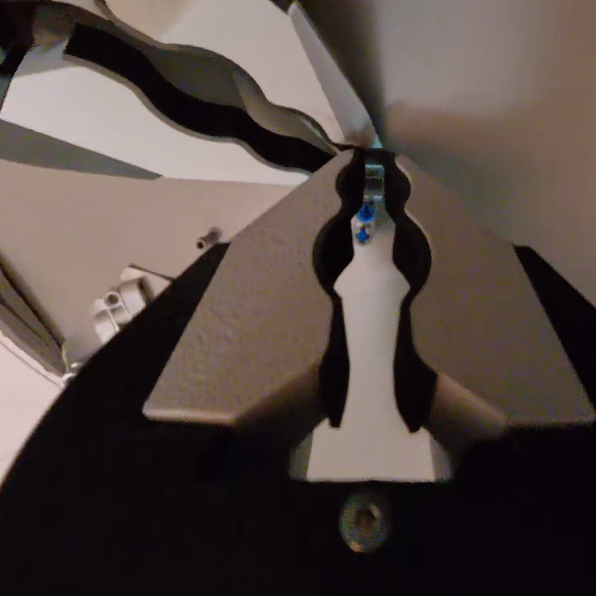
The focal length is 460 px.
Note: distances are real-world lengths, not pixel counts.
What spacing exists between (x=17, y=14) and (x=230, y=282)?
0.292ft

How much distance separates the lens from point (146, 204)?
200 mm

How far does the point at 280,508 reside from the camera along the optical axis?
58mm

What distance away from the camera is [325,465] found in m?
0.22

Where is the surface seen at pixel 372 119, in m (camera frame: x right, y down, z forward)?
(0.027, -0.065, 0.153)

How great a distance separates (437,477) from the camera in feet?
0.64

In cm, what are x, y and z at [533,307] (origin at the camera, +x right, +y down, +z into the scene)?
(4.3, 0.2, 7.8)

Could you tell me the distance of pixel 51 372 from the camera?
0.24 m

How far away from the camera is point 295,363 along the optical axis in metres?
0.08

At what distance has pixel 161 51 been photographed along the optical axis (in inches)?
5.62

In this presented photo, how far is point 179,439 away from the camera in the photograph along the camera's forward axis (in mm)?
70

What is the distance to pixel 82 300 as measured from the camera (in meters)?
0.23

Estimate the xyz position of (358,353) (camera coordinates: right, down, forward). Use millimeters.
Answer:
(27, 21, 195)
